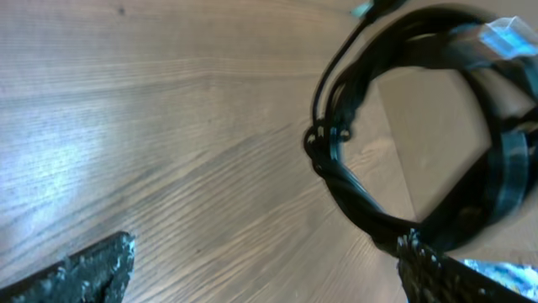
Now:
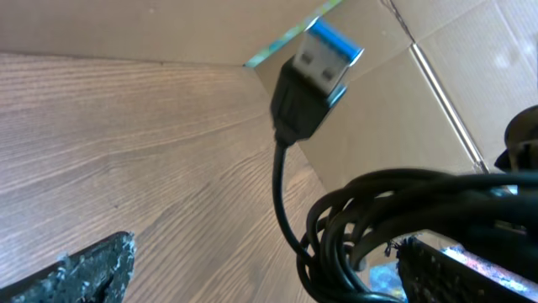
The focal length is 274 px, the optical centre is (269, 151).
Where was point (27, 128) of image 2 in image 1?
[153, 32]
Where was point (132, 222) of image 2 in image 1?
[220, 138]
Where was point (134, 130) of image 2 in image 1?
[236, 55]
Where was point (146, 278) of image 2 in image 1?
[222, 190]
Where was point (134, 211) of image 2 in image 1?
[223, 130]
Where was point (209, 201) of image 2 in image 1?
[287, 141]
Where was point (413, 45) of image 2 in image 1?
out of view
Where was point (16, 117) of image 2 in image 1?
[146, 20]
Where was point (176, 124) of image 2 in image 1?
[272, 59]
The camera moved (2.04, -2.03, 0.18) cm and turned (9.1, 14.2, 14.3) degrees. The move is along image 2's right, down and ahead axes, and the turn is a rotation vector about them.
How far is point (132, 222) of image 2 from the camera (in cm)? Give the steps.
Match in image 1: (220, 138)
Lens distortion: small
With the camera's turn undone = (220, 138) rotated by (-9.1, -14.2, -14.3) degrees = (149, 205)
Shift in x = 149 - 132 = 17 px
Pixels from centre = 149 - 269 = -120 px
Depth = (focal length · move right - pixels from centre · move ahead) / shift = (274 · 2.04 - (-120) · 0.18) / 17 = (558.96 - (-21.6)) / 17 = 580.56 / 17 = 34.2 cm
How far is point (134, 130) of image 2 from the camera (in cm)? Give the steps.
Match in image 1: (236, 55)
Lens distortion: small
With the camera's turn undone = (236, 55) rotated by (-9.1, -14.2, -14.3) degrees = (148, 116)
Shift in x = 148 - 134 = 14 px
Pixels from centre = 148 - 269 = -121 px
Depth = (focal length · move right - pixels from centre · move ahead) / shift = (274 · 2.04 - (-121) · 0.18) / 14 = (558.96 - (-21.78)) / 14 = 580.74 / 14 = 41.5 cm
